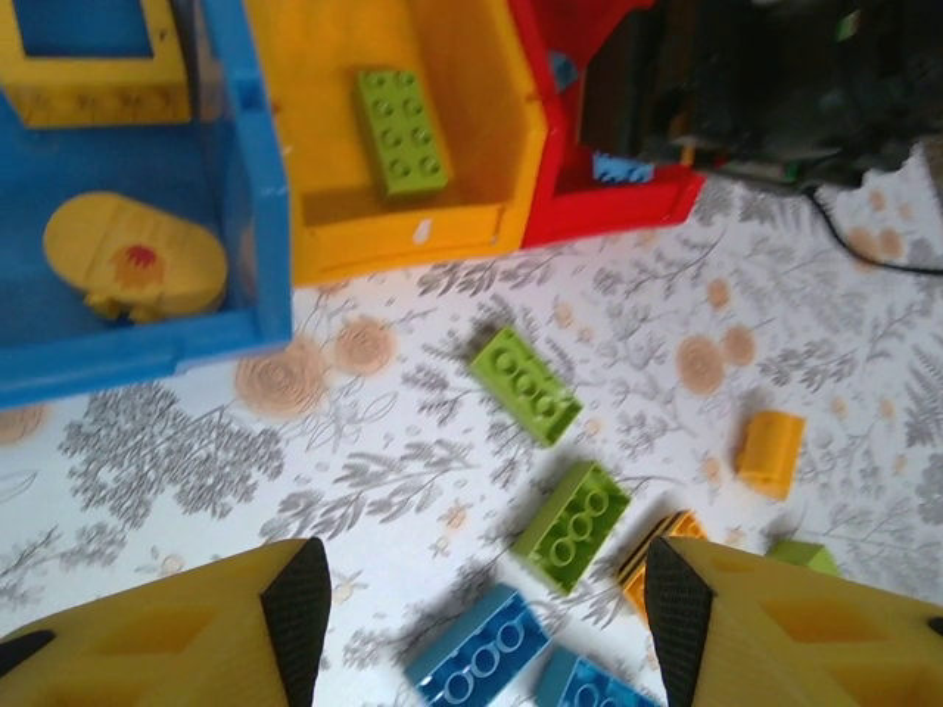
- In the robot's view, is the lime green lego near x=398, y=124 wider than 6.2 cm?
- no
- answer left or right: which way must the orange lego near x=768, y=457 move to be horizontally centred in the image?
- left
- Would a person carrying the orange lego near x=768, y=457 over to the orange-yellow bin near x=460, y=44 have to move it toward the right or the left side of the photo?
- left
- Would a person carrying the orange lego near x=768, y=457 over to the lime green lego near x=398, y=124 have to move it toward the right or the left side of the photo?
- left
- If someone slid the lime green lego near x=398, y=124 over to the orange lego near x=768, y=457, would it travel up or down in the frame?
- down
